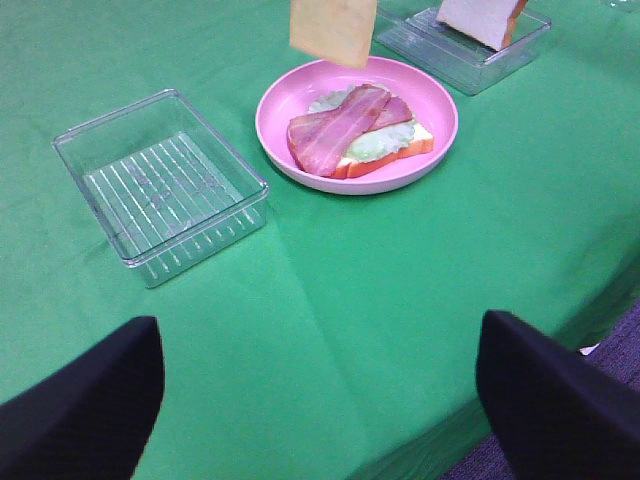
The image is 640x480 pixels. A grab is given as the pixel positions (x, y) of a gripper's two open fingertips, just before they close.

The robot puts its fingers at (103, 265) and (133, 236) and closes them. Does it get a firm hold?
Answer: Yes

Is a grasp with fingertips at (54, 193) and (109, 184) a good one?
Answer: Yes

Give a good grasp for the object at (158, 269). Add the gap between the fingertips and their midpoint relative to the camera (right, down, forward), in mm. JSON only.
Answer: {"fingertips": [[201, 173], [248, 150]], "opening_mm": 55, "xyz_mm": [-92, -56, 495]}

